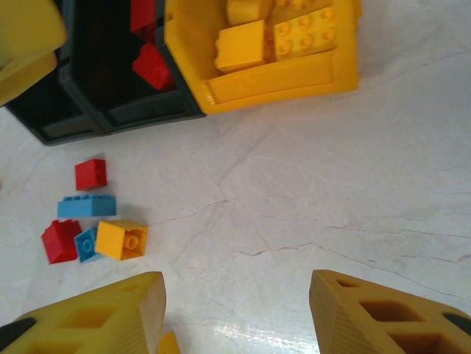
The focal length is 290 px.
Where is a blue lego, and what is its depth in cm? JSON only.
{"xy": [90, 206], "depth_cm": 30.5}
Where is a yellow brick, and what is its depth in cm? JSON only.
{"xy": [121, 239], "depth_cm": 27.9}
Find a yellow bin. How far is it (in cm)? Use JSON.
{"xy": [195, 22], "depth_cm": 22.0}
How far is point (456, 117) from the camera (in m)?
0.18
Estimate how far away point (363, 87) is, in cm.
21.2
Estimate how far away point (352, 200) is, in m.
0.21
